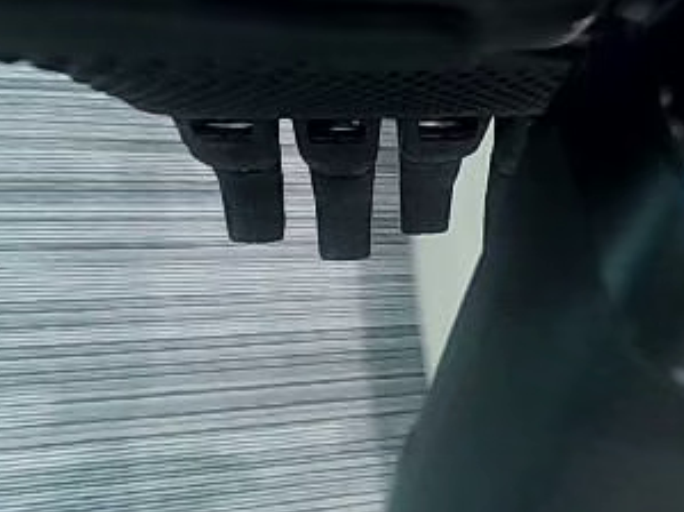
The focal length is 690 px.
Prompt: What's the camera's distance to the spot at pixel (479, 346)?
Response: 79 millimetres

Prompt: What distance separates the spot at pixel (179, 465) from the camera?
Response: 580 millimetres

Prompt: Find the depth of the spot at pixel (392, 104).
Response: 84 millimetres

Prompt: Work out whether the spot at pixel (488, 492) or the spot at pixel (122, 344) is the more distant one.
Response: The spot at pixel (122, 344)

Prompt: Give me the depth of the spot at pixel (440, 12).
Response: 58 millimetres

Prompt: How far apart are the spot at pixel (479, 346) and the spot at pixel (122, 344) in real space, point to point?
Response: 547 millimetres

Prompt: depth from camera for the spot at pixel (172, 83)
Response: 77 millimetres

